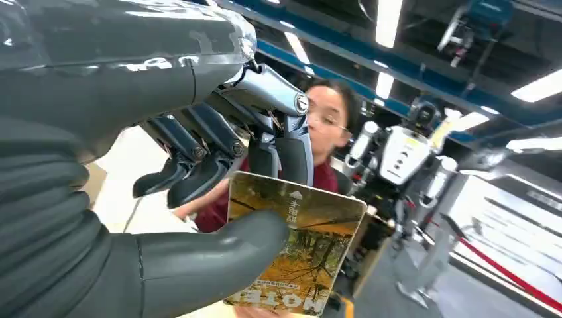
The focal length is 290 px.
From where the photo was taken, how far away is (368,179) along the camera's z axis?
2.026 metres

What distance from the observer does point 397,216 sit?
1954 millimetres

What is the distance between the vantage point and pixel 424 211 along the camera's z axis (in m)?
1.891

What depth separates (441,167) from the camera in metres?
1.851

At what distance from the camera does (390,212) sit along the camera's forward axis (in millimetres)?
1978

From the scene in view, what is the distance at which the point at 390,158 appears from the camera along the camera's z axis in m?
1.870

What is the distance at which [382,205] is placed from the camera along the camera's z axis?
199.6 centimetres
